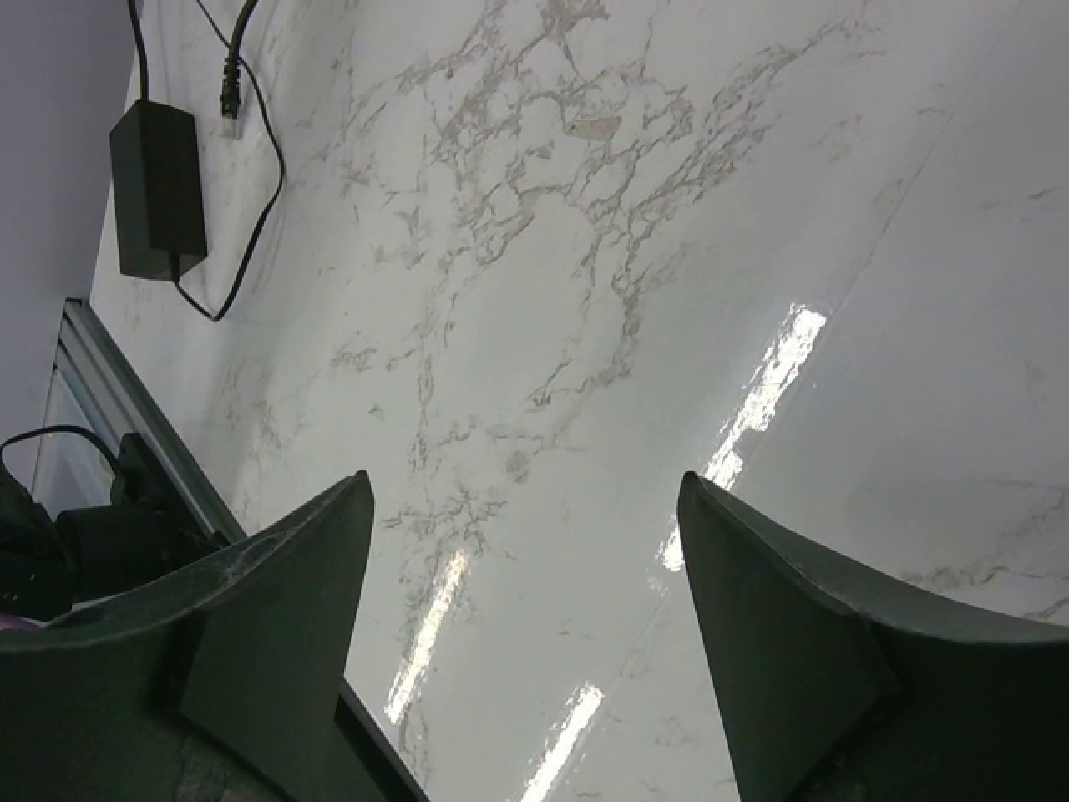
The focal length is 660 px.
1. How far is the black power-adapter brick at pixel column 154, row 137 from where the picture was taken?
0.429 m
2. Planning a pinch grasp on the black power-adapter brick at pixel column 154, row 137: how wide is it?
0.060 m
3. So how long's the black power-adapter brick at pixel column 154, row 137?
0.117 m
